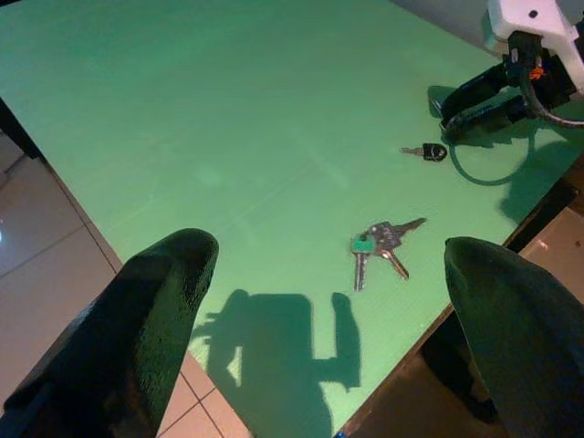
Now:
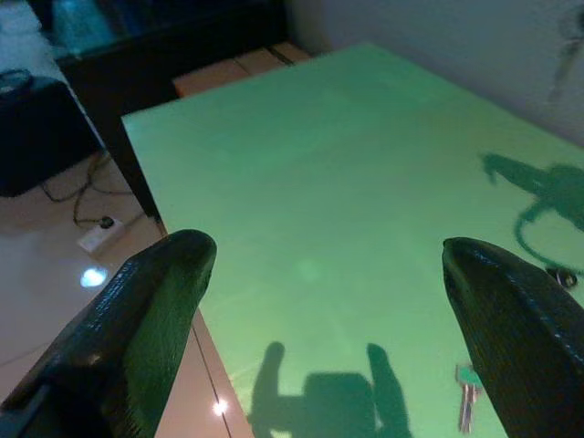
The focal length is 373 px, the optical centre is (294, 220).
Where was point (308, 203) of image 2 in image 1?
[201, 110]
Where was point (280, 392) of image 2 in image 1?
hidden
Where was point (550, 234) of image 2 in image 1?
[427, 116]
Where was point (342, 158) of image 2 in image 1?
[231, 60]
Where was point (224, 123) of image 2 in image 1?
[94, 30]
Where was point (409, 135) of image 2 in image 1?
[297, 32]
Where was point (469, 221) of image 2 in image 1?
[357, 112]
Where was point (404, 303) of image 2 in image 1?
[302, 193]
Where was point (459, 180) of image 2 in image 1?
[347, 74]
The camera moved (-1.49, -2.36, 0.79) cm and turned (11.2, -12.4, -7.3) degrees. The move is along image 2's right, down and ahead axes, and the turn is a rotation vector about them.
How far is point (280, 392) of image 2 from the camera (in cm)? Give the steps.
In image 1: hidden, so can't triangulate
Estimated depth ≈ 26.7 cm
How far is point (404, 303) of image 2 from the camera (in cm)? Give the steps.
In image 1: (302, 193)
Lens distortion: small
With the camera's turn undone = (302, 193) rotated by (-11.2, 12.4, 7.3) degrees = (384, 273)
Parallax in y = 273 − 303 = -30 px
Pixels from centre = 273 − 220 = 53 px
Depth = (focal length × move down − pixels from centre × move ahead) / parallax = (373 × (-2.36) − 53 × 0.79) / (-30) = (-880.28 − 41.87) / (-30) = -922.15 / (-30) = 30.7 cm
